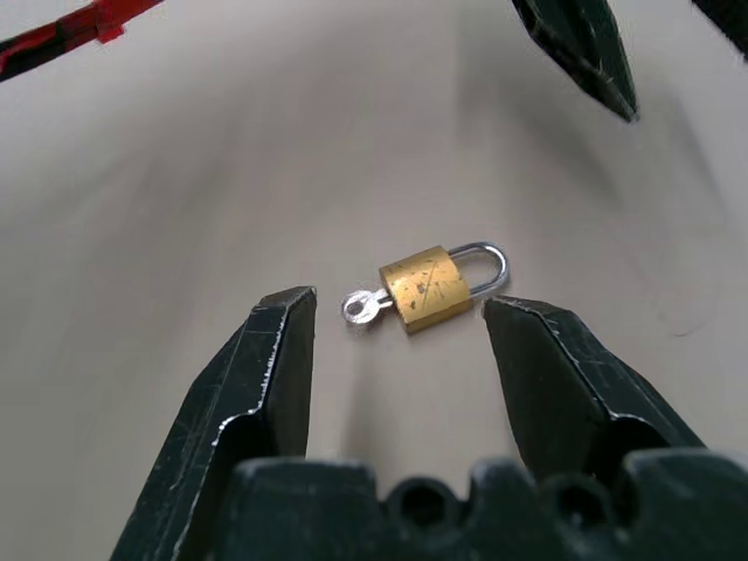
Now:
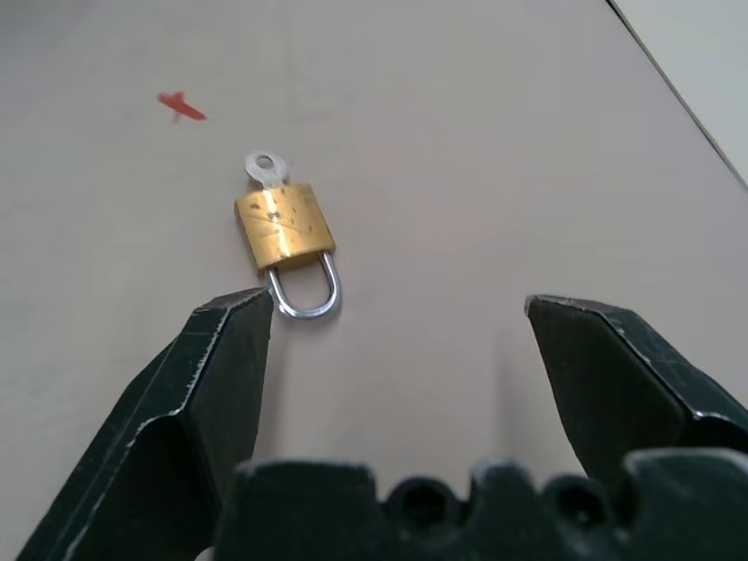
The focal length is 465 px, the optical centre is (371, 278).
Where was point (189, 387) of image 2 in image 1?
on the gripper
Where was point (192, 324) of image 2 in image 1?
on the gripper
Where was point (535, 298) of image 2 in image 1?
on the gripper
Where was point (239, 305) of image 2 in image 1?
on the gripper
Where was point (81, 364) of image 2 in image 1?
out of view
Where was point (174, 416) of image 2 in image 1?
on the gripper
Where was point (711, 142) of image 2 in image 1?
out of view
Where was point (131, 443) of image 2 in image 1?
on the gripper
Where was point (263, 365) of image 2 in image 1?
on the gripper
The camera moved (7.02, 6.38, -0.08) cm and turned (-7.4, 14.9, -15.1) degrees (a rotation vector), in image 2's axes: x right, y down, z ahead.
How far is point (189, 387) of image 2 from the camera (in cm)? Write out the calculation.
Same point in image 1: it moves with the camera, so can't triangulate
Depth: about 6.1 cm
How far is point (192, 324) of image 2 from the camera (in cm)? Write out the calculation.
Same point in image 1: it moves with the camera, so can't triangulate
Depth: about 7.2 cm
